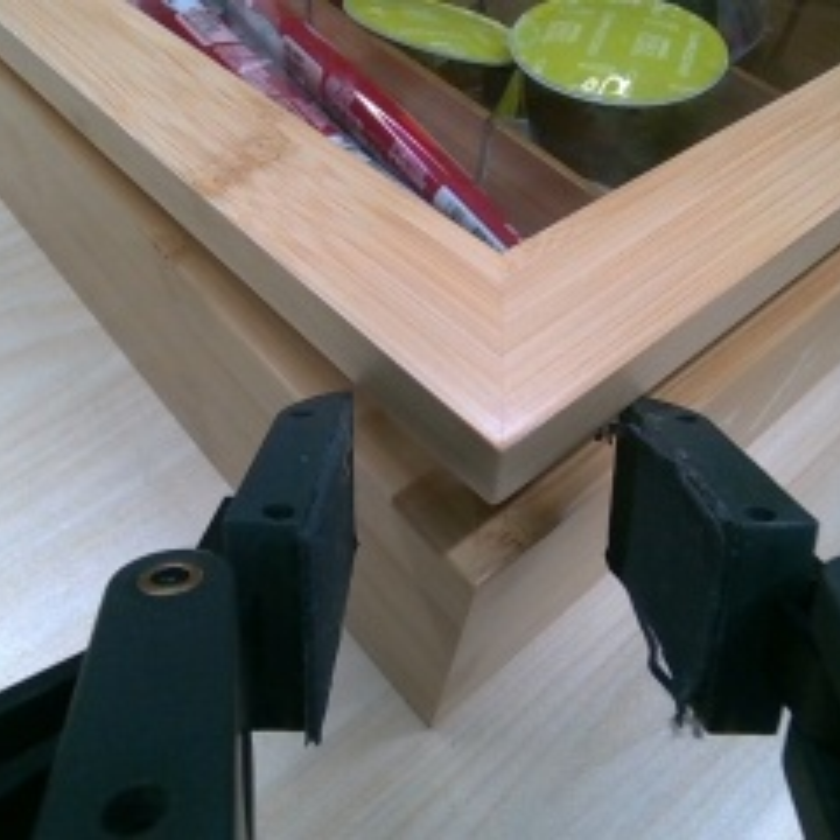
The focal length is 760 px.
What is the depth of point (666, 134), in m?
0.183
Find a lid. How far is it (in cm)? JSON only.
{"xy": [631, 54], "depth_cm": 18.1}
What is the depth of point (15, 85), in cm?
17.1
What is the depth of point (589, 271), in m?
0.096
